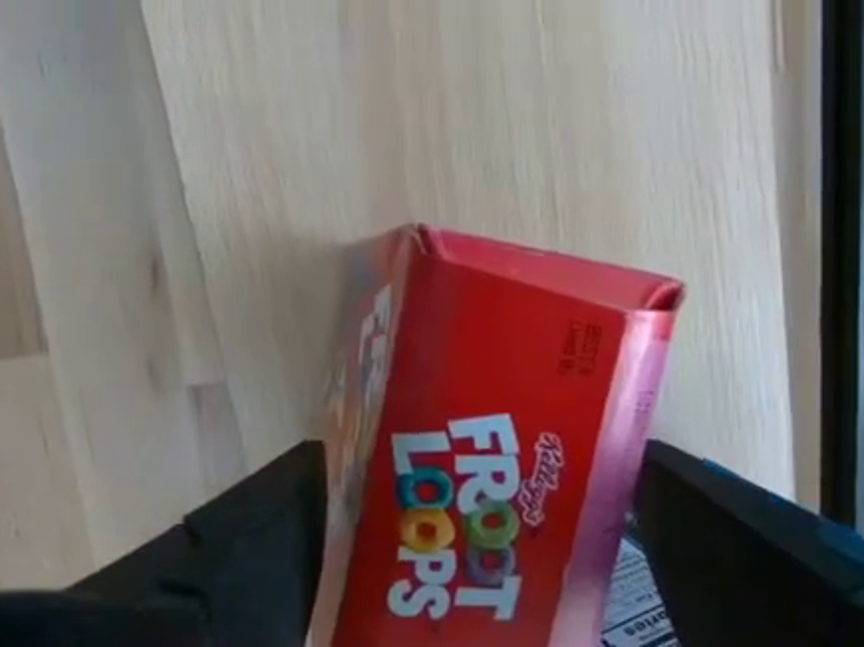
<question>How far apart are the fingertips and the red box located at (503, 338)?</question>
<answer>Around 1.2 inches to the red box located at (503, 338).</answer>
